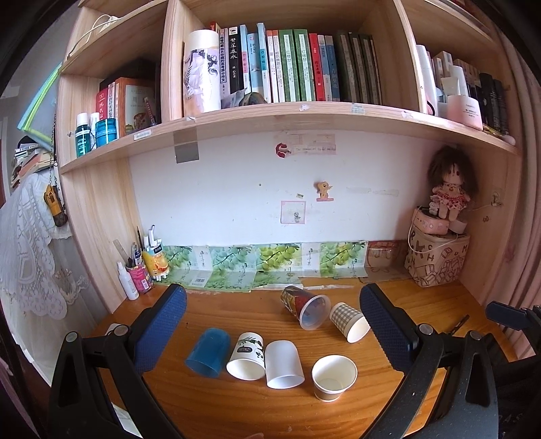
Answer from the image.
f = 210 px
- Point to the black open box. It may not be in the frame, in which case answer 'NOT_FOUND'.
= NOT_FOUND
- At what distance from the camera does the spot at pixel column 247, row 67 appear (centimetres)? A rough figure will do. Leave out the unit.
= 32
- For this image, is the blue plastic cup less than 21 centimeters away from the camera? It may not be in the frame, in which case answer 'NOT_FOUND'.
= no
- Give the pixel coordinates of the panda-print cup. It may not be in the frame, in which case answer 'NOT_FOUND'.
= column 247, row 351
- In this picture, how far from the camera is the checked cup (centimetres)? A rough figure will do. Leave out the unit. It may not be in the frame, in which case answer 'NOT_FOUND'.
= 37
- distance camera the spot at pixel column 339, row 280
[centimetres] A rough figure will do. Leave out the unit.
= 60
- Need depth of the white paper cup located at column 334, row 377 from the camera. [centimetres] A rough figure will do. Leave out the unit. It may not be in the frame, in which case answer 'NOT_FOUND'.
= 29
